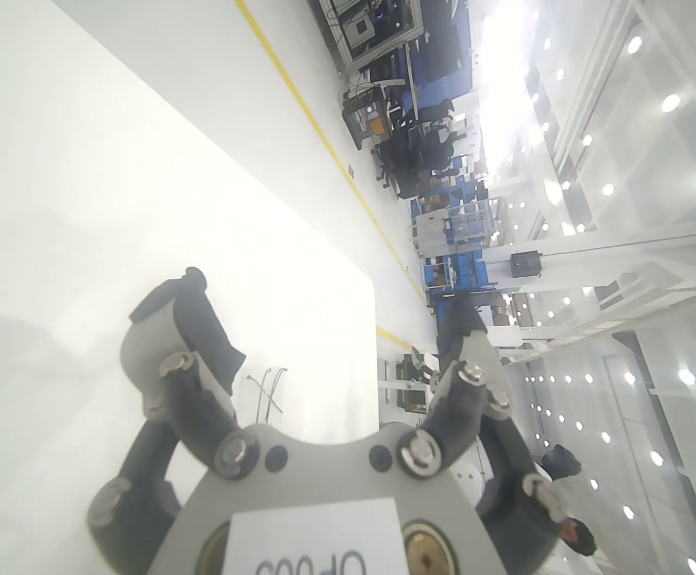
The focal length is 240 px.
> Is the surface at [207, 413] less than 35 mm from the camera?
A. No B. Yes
A
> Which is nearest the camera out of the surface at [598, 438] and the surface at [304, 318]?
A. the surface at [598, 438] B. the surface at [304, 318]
B
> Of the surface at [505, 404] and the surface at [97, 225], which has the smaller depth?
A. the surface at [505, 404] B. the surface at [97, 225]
A
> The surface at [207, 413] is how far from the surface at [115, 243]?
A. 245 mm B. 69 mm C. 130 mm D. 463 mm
A
